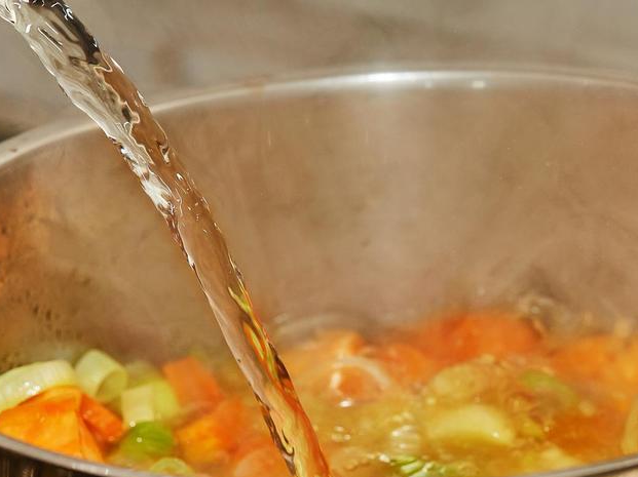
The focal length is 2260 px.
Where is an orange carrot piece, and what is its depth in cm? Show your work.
Pixel: (476, 336)
Opposite edges: (413, 341), (538, 334)
Span in the image = sqrt((538 - 413)^2 + (341 - 334)^2) = 125 px
Physical span ≈ 2.9 cm
Depth = focal length * physical span / span in the image = 2260 * 2.9 / 125 = 52.4 cm
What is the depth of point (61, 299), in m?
0.484
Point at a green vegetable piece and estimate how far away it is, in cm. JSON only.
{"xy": [23, 386], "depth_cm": 46.4}
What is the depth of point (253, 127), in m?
0.487
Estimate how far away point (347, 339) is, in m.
0.525
